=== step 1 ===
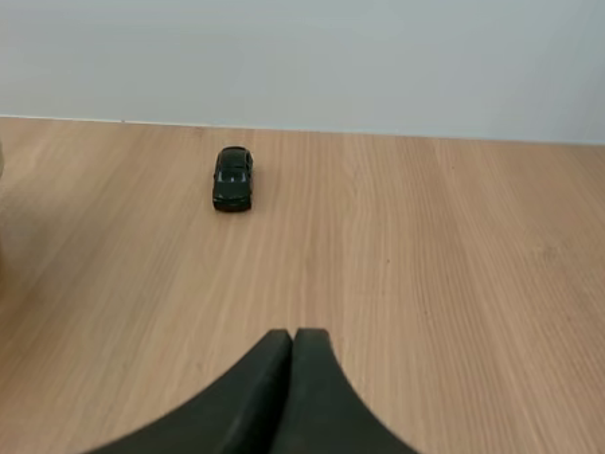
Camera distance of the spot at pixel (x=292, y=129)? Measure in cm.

48.6 cm.

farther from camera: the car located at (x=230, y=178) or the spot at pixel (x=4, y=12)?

The spot at pixel (x=4, y=12).

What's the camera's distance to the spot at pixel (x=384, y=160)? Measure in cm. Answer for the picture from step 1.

44.4 cm.

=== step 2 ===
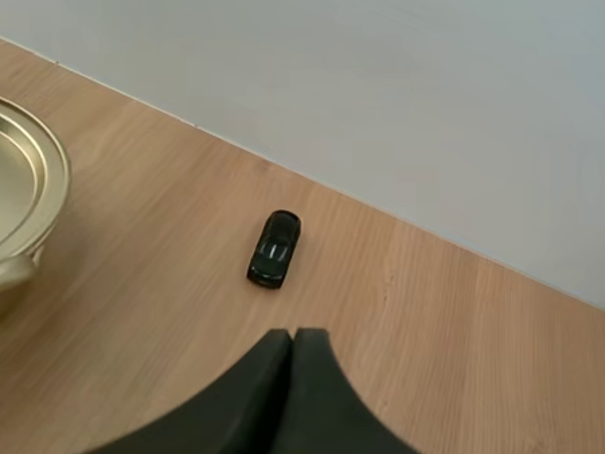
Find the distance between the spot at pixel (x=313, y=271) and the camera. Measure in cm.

40.5 cm.

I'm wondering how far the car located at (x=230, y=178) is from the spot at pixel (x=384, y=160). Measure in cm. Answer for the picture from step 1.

13.8 cm.

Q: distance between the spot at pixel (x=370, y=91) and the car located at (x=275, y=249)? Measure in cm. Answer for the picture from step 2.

14.4 cm.

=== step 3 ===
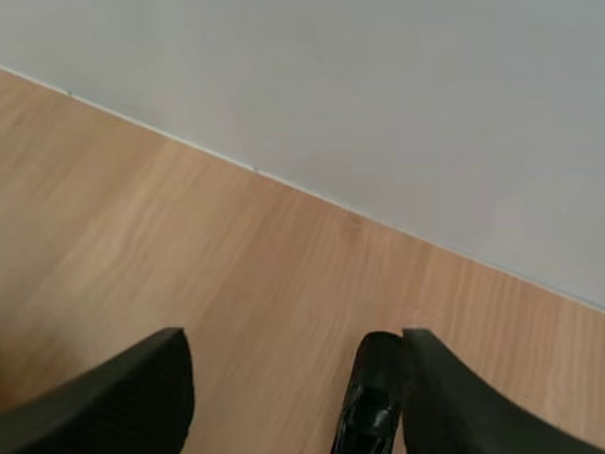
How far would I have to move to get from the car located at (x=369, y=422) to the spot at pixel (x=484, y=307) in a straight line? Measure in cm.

9.8 cm.

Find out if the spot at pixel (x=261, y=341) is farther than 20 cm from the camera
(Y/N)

Y.

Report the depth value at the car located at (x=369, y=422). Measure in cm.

23.8 cm.

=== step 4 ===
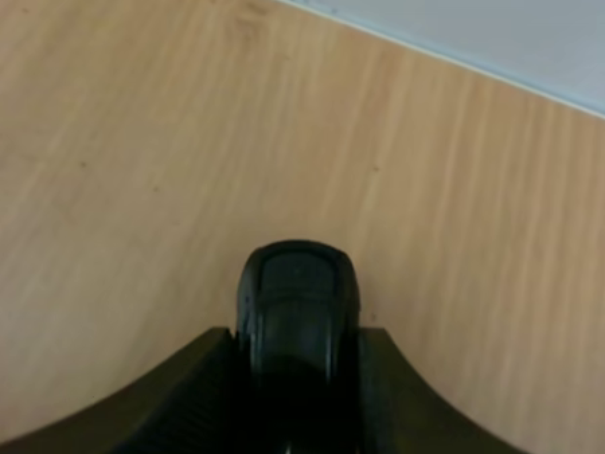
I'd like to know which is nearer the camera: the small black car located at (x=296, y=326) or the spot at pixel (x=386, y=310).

The small black car located at (x=296, y=326).

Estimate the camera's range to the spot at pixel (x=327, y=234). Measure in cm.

13.9 cm.

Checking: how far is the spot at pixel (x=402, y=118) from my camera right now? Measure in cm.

15.1 cm.

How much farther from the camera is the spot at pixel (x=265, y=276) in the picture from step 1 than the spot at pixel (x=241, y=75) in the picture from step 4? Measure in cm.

17.2 cm.

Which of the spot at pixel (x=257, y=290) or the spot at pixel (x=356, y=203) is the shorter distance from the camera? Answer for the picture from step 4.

The spot at pixel (x=257, y=290).

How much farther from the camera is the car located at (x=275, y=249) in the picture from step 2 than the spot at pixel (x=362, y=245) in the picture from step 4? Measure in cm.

24.6 cm.

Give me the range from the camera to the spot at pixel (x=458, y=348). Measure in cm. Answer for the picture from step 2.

38.9 cm.

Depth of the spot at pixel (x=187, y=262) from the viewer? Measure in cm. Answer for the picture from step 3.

30.0 cm.

